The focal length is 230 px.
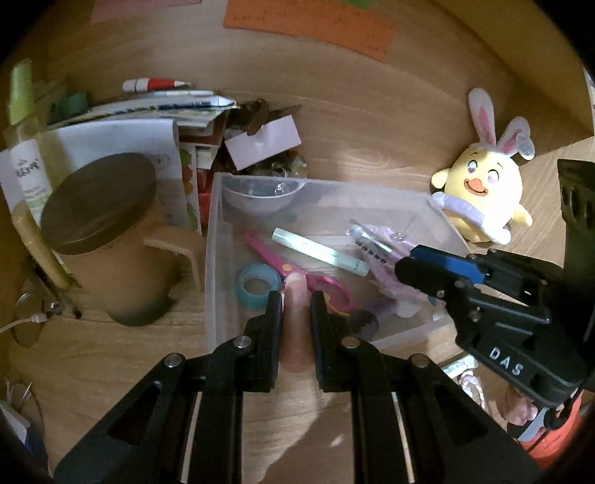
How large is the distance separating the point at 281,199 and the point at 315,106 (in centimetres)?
13.8

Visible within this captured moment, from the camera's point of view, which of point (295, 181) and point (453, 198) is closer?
point (295, 181)

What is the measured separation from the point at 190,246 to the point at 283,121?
0.500 ft

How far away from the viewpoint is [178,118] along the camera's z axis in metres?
0.12

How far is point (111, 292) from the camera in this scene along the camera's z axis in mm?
108

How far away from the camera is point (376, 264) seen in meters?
0.21

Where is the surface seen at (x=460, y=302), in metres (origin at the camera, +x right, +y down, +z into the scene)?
(0.083, 0.030, 0.092)

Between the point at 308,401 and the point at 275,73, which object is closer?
the point at 308,401

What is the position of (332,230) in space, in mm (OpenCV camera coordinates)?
(41, -15, 269)

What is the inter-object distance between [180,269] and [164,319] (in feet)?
0.15

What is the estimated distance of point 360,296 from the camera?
22.0 cm

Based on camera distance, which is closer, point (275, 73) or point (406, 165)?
point (275, 73)

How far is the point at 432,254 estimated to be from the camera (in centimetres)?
14.1

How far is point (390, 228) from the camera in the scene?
0.27 m

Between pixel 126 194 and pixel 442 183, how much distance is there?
1.513ft

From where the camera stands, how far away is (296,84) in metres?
0.23

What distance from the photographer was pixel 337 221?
259mm

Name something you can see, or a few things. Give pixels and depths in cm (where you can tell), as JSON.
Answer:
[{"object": "counter", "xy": [372, 130], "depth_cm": 29.3}, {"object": "clear bin", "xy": [212, 261]}, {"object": "peach tube", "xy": [295, 327]}]
